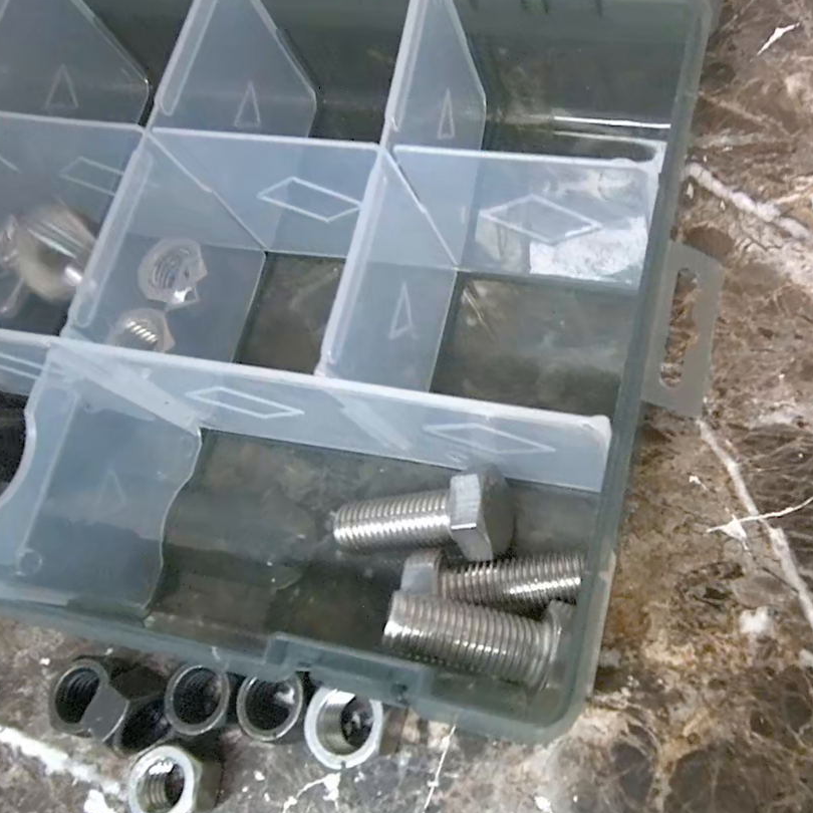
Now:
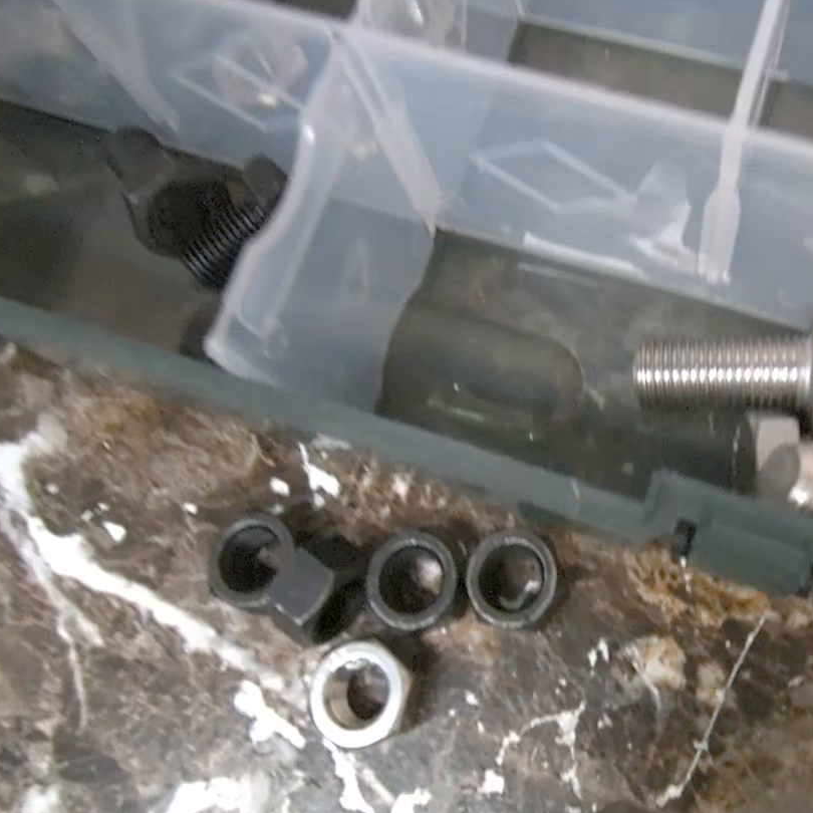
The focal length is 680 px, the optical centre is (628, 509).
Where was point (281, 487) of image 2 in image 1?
hidden
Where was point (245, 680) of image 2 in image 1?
[91, 789]
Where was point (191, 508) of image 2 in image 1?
[45, 661]
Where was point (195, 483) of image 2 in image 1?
[47, 641]
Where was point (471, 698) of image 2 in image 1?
[258, 775]
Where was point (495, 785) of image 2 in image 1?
out of view
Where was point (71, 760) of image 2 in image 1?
out of view
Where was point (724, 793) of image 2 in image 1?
out of view
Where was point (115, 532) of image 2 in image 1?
out of view
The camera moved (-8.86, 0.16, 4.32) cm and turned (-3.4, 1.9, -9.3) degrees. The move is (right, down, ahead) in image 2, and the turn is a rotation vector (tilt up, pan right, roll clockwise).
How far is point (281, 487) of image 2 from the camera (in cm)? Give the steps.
Same point in image 1: hidden, so can't triangulate
Estimated depth ≈ 16.9 cm
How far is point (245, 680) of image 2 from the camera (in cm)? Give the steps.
Same point in image 1: (91, 789)
Lens distortion: small, but non-square pixels can throw off triangulation
Estimated depth ≈ 15.9 cm
